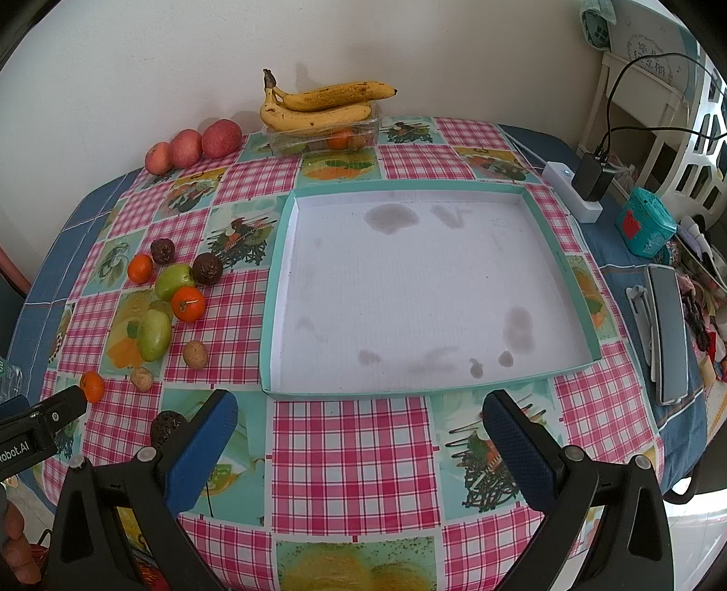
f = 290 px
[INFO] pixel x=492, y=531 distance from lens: 0.144 m.
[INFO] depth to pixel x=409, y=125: 0.465 m.
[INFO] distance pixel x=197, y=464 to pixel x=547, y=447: 0.103 m.
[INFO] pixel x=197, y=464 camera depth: 0.066 m.
